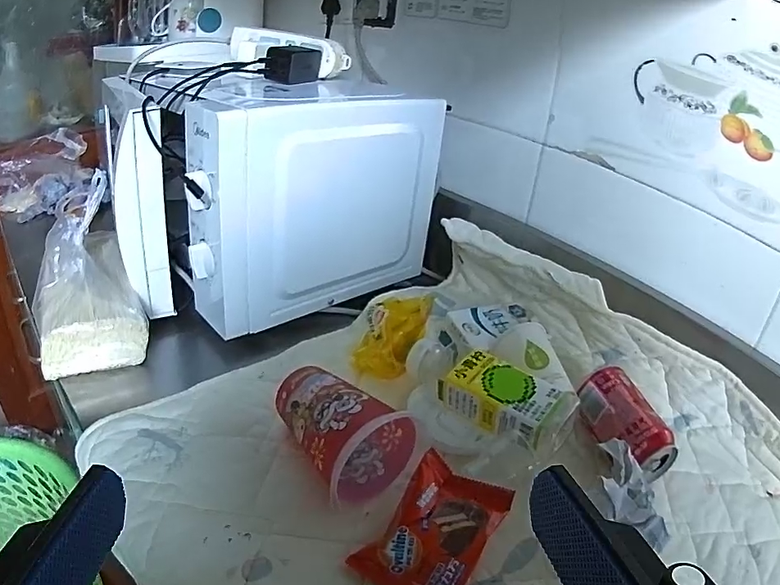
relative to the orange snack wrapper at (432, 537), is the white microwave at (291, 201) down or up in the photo up
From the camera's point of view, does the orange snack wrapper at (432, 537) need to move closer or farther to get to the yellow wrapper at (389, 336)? farther
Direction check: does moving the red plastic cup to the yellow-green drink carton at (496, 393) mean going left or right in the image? right
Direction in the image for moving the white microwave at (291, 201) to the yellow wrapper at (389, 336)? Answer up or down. down
